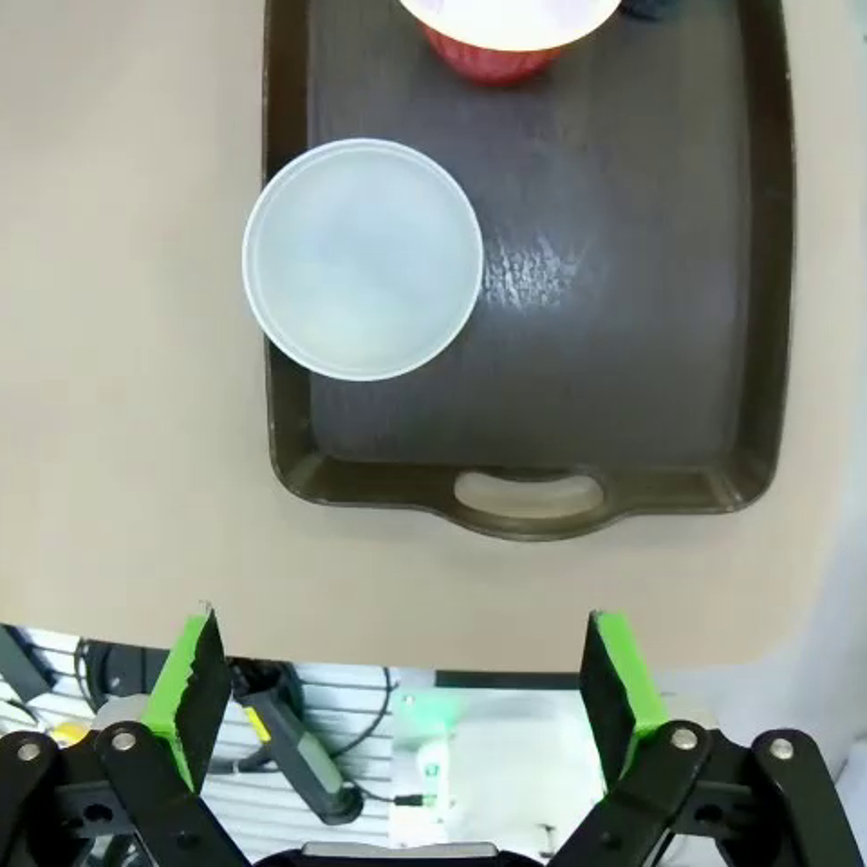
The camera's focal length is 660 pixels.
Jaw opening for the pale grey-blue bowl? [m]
0.117
